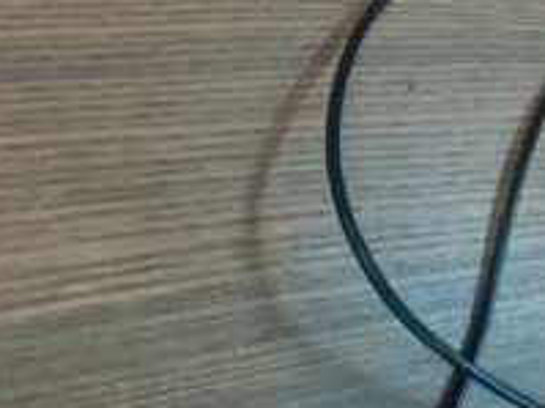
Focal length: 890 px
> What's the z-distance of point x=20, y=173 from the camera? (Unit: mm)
202
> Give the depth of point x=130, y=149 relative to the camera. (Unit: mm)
214
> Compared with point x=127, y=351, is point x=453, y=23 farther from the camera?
yes
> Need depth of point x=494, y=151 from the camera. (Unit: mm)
261
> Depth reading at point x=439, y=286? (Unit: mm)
247
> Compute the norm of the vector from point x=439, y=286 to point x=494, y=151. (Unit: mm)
44
